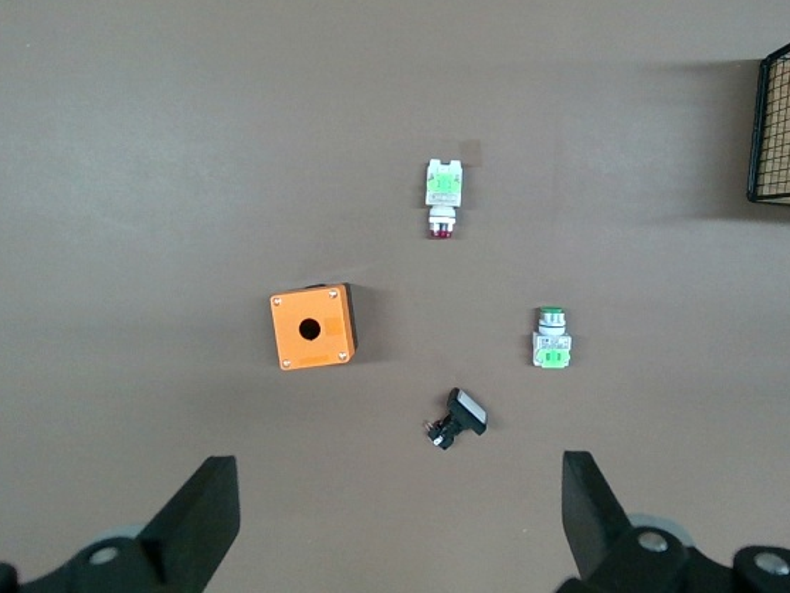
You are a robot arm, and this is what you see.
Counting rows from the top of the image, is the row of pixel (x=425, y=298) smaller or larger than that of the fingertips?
smaller
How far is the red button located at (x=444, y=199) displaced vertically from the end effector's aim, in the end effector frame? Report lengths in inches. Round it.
up: 3
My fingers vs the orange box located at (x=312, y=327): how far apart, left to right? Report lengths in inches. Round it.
left: 5
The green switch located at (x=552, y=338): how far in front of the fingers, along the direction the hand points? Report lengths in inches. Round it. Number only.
17
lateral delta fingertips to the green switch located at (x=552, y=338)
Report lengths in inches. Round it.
right: 5
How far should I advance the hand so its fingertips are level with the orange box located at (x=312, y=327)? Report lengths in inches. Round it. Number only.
16
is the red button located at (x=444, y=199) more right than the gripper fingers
yes
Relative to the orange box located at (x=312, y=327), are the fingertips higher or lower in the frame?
lower
